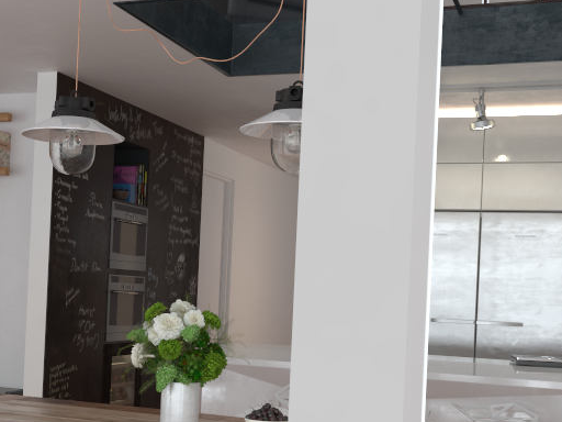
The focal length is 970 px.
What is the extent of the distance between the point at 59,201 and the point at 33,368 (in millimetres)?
1042

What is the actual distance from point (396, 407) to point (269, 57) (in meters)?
5.22

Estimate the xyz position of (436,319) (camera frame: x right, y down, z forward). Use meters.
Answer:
(1.03, 0.73, 6.61)

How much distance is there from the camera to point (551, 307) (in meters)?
6.44

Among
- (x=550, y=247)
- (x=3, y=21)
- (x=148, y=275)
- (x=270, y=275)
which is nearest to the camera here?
(x=3, y=21)

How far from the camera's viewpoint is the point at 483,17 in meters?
5.50

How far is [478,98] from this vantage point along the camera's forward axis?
252 inches

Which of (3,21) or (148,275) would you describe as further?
(148,275)

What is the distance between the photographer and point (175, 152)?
7.66 meters

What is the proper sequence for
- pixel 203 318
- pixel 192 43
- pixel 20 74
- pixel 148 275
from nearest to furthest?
1. pixel 203 318
2. pixel 192 43
3. pixel 20 74
4. pixel 148 275

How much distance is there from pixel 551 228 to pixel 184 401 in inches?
154

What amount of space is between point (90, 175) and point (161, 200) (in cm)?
116

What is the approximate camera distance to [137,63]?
18.5ft

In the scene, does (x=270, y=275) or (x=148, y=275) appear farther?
(x=270, y=275)

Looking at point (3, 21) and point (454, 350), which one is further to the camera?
point (454, 350)

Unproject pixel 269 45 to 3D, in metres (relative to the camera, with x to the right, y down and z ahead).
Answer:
(-0.07, -0.97, 5.84)

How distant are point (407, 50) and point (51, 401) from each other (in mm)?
3367

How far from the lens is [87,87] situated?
628cm

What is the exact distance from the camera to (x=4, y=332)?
6.49 meters

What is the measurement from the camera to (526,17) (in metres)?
5.43

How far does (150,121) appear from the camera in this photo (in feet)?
23.7

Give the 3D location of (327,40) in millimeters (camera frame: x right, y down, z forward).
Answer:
(34, -129, 762)

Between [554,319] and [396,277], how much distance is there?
596 cm
